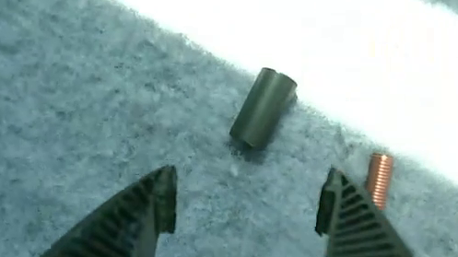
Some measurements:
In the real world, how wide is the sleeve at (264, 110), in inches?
About 0.7 inches.
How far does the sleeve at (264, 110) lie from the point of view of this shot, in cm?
About 17.7 centimeters.
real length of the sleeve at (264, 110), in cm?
About 3.4 centimeters.
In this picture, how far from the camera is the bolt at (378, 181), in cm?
About 17.8 centimeters.
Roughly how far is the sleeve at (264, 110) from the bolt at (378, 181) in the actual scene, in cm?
About 5.7 centimeters.
